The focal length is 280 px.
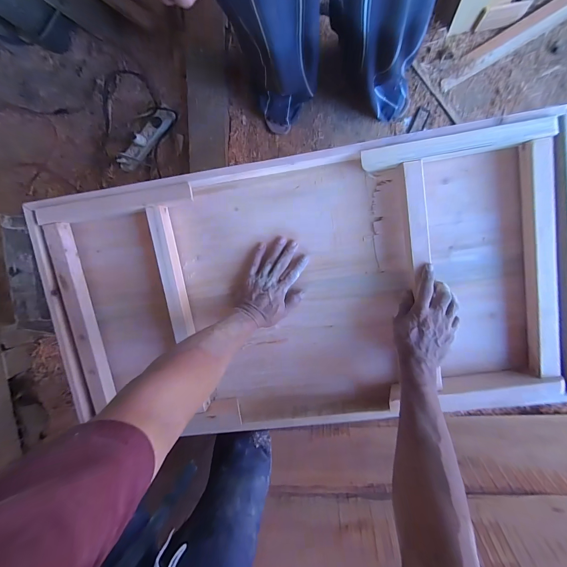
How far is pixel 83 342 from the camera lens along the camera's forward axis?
56.4 centimetres

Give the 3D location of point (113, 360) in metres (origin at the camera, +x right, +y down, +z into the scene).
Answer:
(-0.344, 0.153, 0.592)

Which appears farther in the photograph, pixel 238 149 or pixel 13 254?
pixel 238 149

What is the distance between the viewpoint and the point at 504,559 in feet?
2.036

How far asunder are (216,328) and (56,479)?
25.3cm

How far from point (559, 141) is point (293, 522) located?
3.187 ft

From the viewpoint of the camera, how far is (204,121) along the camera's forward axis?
892 mm

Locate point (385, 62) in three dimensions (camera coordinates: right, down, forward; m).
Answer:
(0.216, -0.467, 0.547)

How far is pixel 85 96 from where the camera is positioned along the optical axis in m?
0.974

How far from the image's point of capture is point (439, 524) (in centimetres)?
32.1

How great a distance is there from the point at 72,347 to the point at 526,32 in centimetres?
149.6

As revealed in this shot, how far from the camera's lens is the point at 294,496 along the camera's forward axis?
780mm

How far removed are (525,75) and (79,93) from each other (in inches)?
59.08

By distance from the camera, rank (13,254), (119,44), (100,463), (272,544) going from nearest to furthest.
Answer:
(100,463) < (13,254) < (272,544) < (119,44)

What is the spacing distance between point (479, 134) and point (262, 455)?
2.531ft

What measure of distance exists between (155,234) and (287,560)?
0.773m

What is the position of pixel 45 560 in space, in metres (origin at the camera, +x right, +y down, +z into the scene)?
(-0.117, 0.137, 0.152)

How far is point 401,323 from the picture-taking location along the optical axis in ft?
1.500

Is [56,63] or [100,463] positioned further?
[56,63]

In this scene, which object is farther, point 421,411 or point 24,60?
point 24,60

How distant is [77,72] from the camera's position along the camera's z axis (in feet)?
3.141

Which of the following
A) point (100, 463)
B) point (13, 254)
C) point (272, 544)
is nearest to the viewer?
point (100, 463)

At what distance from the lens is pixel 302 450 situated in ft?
3.046
